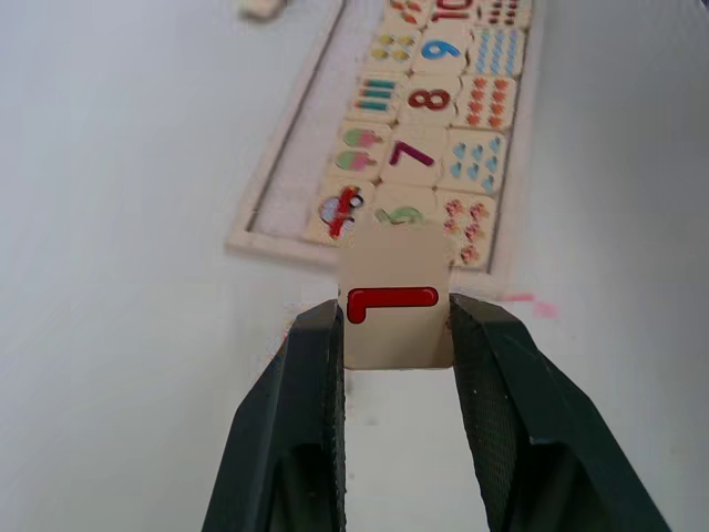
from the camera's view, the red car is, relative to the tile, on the left.
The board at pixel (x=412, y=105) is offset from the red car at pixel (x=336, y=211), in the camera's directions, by 38 mm to the right, 56 mm up and 22 mm forward.
